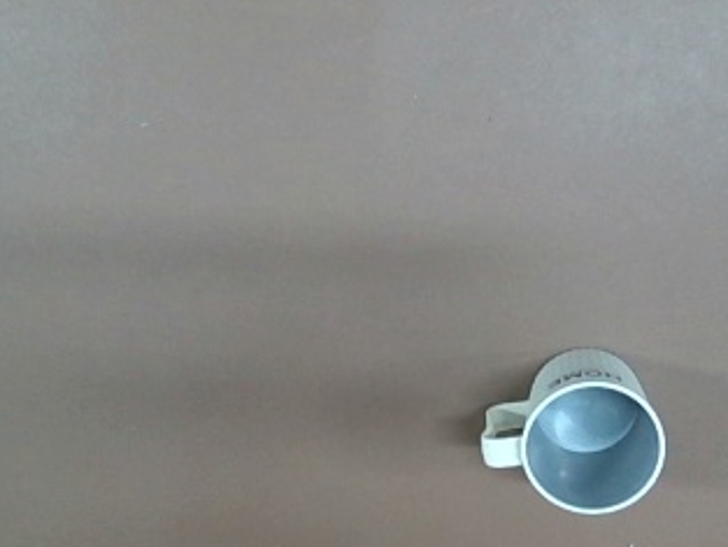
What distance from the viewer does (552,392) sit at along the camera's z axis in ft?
1.78

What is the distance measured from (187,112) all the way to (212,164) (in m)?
0.04

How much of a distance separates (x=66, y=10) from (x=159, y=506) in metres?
0.35

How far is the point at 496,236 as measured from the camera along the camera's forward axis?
600mm

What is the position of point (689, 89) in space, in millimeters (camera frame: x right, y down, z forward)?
(207, -117, 560)

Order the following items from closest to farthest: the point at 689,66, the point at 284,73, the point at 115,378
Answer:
the point at 689,66 → the point at 284,73 → the point at 115,378

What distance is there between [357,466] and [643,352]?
219 millimetres

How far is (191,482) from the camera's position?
675 millimetres

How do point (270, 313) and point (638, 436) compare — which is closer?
point (638, 436)

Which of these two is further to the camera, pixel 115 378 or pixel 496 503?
pixel 115 378

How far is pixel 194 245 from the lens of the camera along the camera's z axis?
64.4cm

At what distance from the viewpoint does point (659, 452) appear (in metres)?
0.52

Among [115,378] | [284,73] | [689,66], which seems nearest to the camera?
[689,66]

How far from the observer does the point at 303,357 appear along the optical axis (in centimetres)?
64.2

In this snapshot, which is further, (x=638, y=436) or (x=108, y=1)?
(x=108, y=1)

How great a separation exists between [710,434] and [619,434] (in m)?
0.06

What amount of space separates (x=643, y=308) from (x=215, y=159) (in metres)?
0.30

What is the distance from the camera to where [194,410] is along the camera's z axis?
66.5 centimetres

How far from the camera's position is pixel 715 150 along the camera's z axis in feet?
1.84

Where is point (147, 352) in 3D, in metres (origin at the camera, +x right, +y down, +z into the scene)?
(-0.152, 0.058, 0.665)

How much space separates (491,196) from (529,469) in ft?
0.60

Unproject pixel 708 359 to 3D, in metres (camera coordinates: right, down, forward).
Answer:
(0.233, 0.058, 0.584)

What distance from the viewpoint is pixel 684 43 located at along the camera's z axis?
55.6cm
